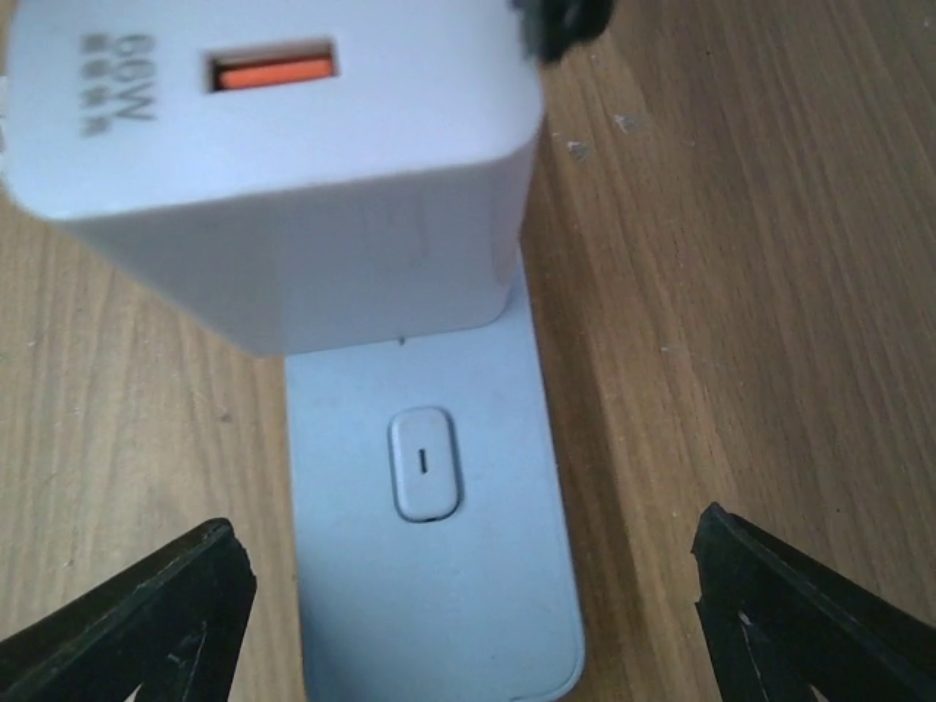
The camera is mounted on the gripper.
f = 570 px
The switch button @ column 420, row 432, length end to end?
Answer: 1.8 cm or so.
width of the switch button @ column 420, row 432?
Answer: Somewhere near 1.0 cm.
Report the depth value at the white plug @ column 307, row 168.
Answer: Close to 5.1 cm.
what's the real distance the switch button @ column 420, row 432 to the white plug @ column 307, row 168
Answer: The distance is about 5.2 cm.
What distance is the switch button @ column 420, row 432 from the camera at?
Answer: Approximately 9.3 cm.
